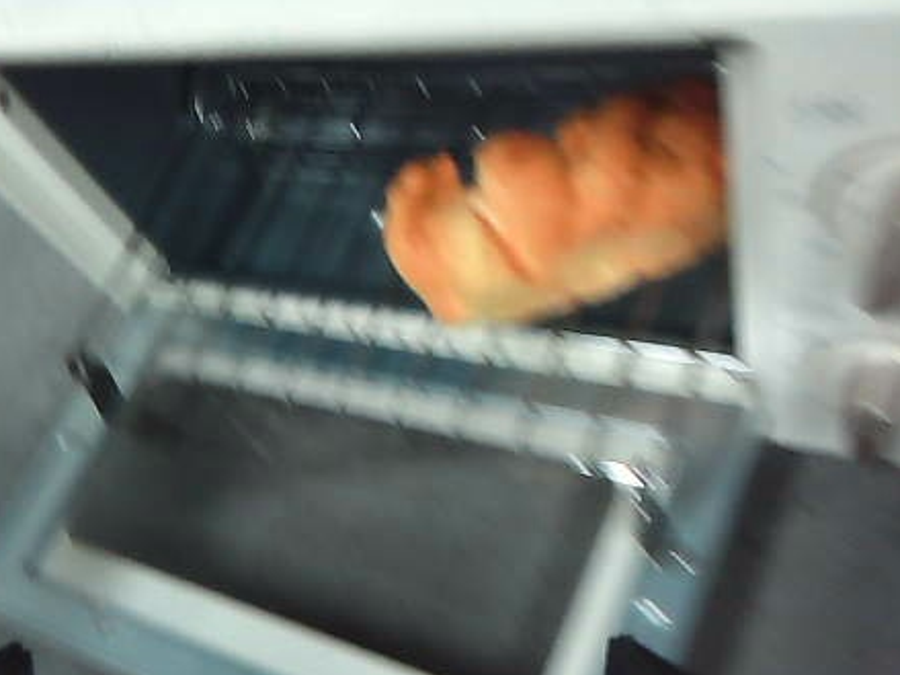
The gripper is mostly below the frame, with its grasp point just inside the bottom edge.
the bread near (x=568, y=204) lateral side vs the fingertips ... right
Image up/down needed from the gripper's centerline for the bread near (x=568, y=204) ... up
